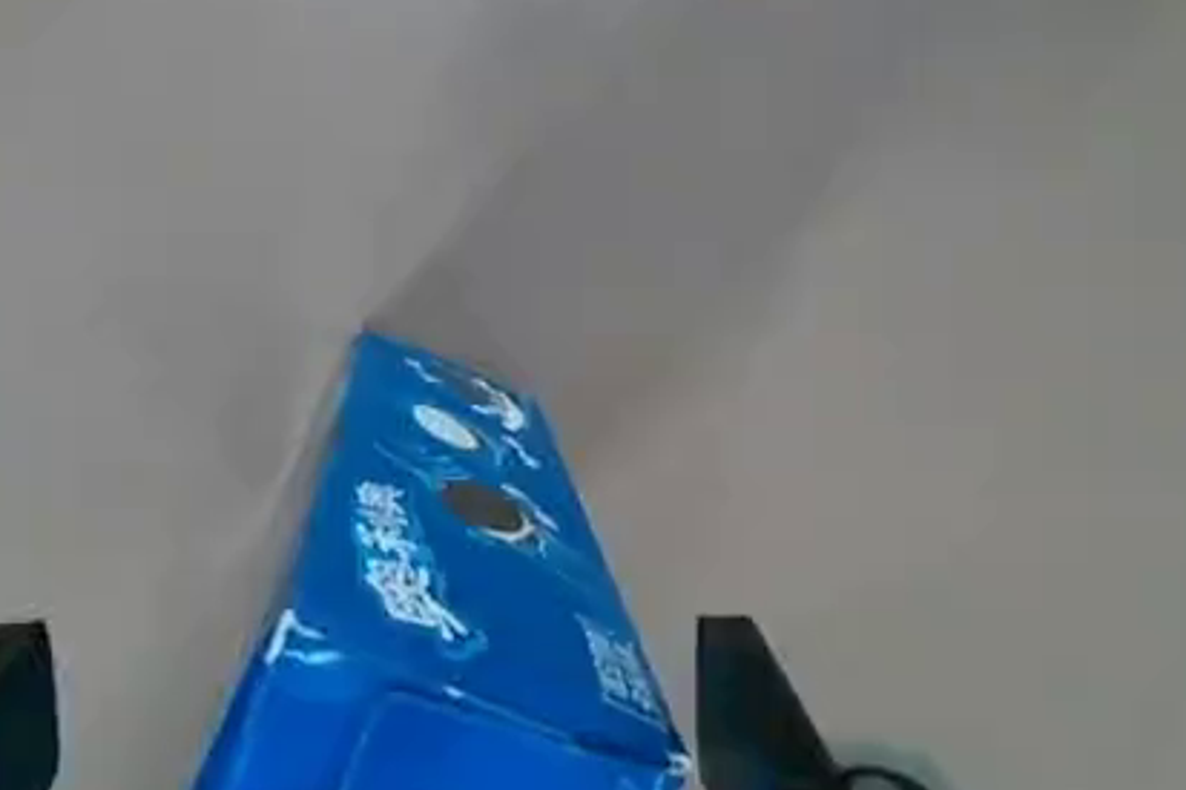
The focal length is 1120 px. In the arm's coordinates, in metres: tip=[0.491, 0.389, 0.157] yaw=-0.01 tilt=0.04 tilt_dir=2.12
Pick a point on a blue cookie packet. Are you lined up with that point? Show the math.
Blue cookie packet: at (458, 593)
Spot straight below the gripper: (385, 627)
Gap right in the picture ≈ 0.010 m
Gap up in the picture ≈ 0.006 m
Picture right, in the arm's axes = (cos(yaw), sin(yaw)) = (cos(-0.01), sin(-0.01)) = (1.000, -0.010)
Picture up, in the arm's axes = (-sin(yaw), cos(yaw)) = (0.010, 1.000)
Move = gap right · picture right + gap up · picture up = 0.010 · (1.000, -0.010) + 0.006 · (0.010, 1.000) = (0.010, 0.006) m
Goal = tip + move = (0.491, 0.389) + (0.010, 0.006) = (0.501, 0.395) m
Length of the move = √(0.010² + 0.006²) = 0.012 m
Lined up (within 0.02 m)? 0.012 < 0.02, so yes
